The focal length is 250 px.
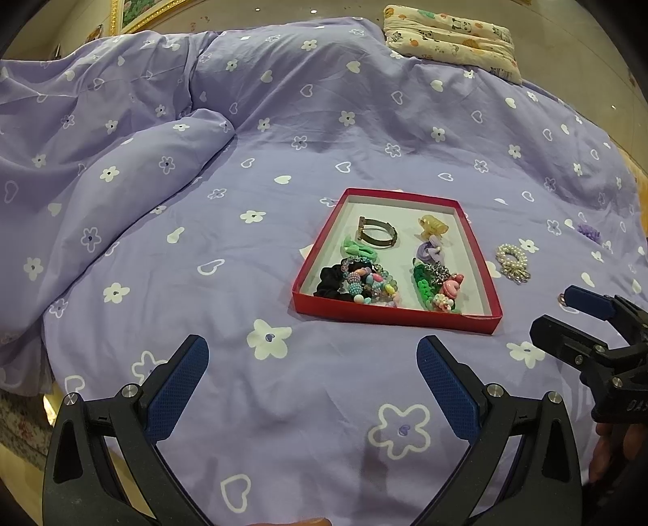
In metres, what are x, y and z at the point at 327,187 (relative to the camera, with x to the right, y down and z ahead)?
(0.030, -0.162, 0.495)

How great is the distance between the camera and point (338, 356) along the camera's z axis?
204 millimetres

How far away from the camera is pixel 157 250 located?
0.350 meters

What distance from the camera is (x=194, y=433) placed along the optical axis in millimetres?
155

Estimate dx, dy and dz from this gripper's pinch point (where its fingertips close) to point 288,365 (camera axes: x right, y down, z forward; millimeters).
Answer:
(-21, 50, 71)

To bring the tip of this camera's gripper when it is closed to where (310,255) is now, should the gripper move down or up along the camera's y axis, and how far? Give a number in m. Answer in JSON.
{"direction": "up", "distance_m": 0.047}

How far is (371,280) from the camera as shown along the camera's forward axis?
10.34 inches

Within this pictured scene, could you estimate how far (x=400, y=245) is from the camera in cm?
34.2

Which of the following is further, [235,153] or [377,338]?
[235,153]

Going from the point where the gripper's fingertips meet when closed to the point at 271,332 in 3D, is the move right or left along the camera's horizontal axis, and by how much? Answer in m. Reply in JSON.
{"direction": "left", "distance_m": 0.037}

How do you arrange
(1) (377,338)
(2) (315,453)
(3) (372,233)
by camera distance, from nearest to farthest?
(2) (315,453) < (1) (377,338) < (3) (372,233)

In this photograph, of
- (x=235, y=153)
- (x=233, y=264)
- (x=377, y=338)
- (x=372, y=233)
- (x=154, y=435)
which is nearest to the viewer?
(x=154, y=435)

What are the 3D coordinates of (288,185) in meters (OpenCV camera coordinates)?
(-0.051, -0.170, 0.506)

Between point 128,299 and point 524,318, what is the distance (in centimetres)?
48.4

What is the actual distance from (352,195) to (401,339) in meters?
0.322

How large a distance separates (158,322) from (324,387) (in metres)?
0.195

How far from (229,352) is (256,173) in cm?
46.0

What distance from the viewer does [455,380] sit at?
0.072 metres

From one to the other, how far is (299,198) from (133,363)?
0.385 meters

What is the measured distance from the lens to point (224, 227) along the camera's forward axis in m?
0.396

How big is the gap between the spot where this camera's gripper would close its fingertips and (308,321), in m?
0.109

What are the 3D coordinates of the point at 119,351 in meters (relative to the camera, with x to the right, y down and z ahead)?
(-0.215, 0.094, 0.205)

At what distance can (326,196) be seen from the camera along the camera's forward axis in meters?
0.464

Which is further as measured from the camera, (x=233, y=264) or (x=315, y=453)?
(x=233, y=264)

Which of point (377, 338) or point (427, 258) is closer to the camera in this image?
point (377, 338)

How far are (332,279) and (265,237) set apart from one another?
0.149 meters

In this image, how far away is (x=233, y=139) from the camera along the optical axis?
66.6 centimetres
